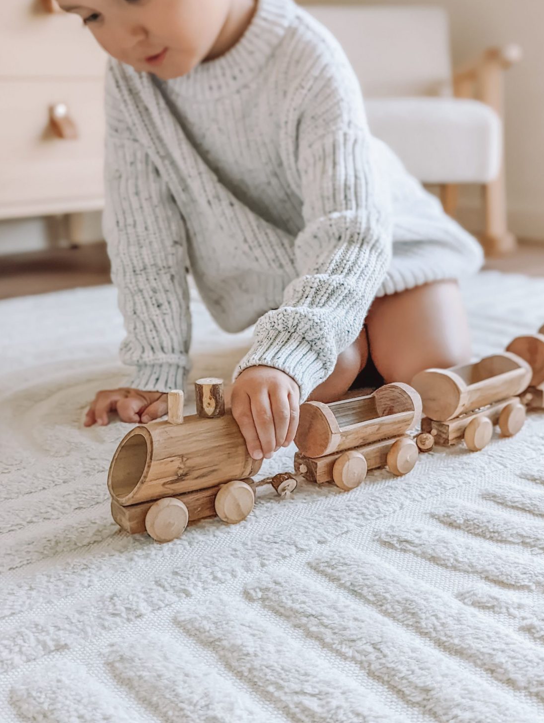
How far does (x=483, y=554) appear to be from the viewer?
1.58 ft

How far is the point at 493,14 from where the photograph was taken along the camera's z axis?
1958 mm

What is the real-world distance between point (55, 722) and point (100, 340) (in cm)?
72

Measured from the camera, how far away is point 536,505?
21.3 inches

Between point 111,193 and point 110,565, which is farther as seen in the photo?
point 111,193

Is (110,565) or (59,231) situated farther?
(59,231)

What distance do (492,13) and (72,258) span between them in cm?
117

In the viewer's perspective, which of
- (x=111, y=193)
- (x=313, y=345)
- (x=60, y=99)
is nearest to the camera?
(x=313, y=345)

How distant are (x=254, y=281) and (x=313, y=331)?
0.29 m

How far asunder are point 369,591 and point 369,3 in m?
2.16

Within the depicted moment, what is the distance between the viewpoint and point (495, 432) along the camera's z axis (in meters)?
0.68

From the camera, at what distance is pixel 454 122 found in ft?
5.11

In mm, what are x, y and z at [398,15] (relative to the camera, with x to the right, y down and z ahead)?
(297, -810, 1886)

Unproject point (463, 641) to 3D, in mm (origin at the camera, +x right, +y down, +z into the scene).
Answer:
(95, 139, 398)

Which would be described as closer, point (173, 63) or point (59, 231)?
point (173, 63)

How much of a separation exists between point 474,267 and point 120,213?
0.38 metres

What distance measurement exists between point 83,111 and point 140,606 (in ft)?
3.86

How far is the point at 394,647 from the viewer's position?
0.39 meters

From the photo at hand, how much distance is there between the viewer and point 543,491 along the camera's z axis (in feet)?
1.87

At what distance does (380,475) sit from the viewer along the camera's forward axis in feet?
1.97

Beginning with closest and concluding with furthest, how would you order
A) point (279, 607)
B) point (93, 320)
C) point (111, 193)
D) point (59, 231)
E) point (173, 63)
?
point (279, 607) → point (173, 63) → point (111, 193) → point (93, 320) → point (59, 231)

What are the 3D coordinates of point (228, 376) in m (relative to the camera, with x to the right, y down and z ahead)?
(-0.05, 0.02, 0.86)

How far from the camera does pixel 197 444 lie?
1.66 ft
